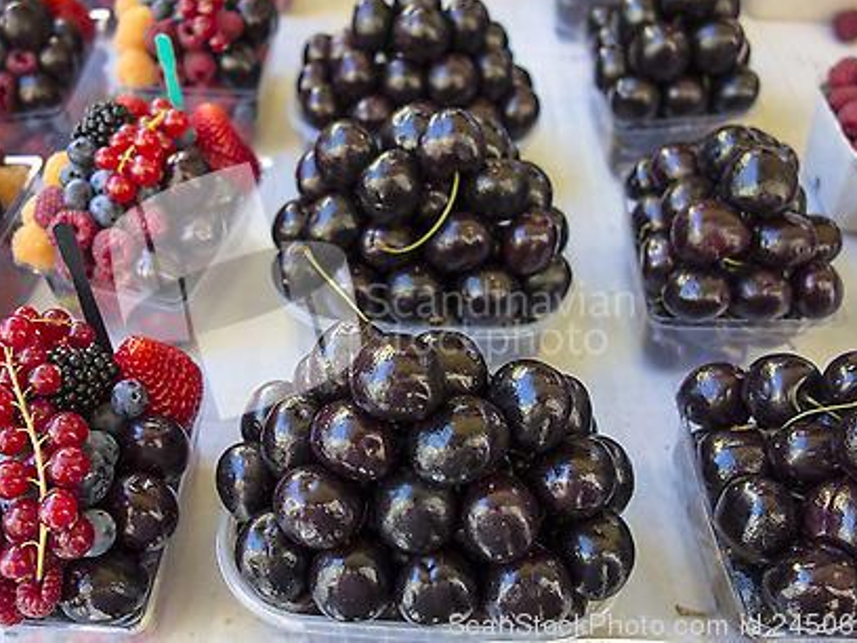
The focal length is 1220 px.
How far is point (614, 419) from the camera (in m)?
0.42
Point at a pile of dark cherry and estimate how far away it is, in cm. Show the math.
Pixel: (427, 484)
Endpoints: (221, 463), (624, 505)
Size in pixels = sqrt((624 - 221)**2 + (505 - 463)**2) = 405 px
Actual size ~ 10.8 cm
Distance = focal length * actual size / size in pixels = 1220 * 10.8 / 405 = 32.5 cm
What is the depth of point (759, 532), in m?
0.34
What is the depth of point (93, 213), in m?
0.41
